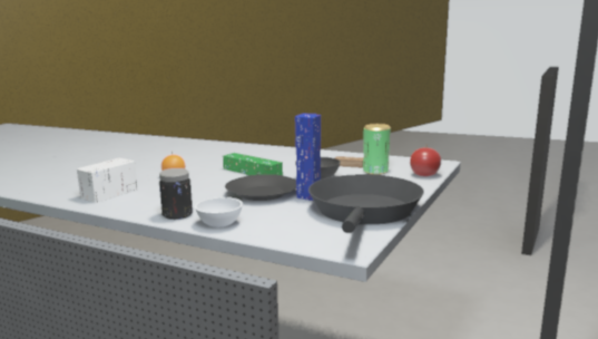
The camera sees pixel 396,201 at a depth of 1.26m.
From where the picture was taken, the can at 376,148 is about 1.47m away.
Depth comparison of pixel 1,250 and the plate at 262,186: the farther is the plate at 262,186.
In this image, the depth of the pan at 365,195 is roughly 1.30m.
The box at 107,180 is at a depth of 1.31m.
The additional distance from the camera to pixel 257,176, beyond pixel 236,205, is 0.25m.
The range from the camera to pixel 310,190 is 1.22m.
